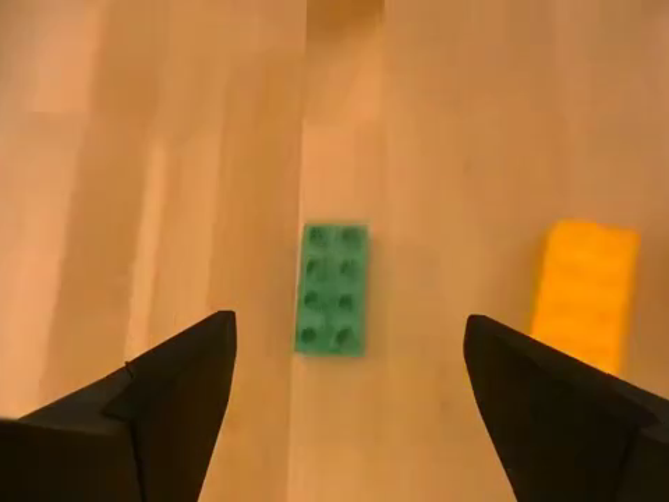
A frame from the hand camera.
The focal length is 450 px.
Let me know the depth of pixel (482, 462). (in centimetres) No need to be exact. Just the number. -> 21
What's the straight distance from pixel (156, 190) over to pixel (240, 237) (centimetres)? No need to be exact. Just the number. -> 6
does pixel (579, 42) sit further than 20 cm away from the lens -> yes
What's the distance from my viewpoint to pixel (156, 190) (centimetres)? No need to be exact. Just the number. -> 27
